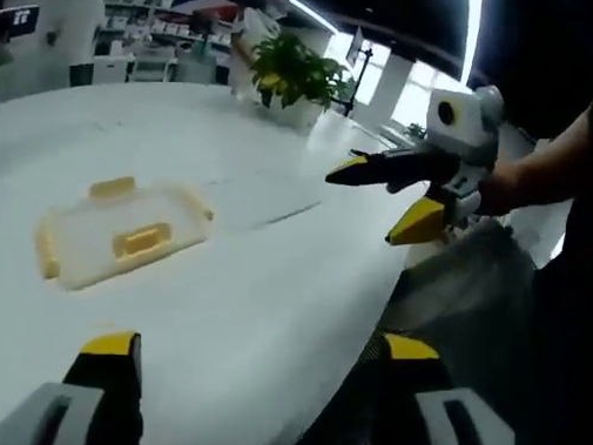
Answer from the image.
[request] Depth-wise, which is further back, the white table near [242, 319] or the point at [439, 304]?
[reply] The point at [439, 304].
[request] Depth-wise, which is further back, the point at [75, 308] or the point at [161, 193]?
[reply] The point at [161, 193].
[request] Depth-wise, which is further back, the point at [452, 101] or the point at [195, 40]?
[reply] The point at [195, 40].
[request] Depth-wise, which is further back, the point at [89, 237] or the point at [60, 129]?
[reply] The point at [60, 129].
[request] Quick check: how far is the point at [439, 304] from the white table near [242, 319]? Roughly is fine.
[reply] 25 centimetres.
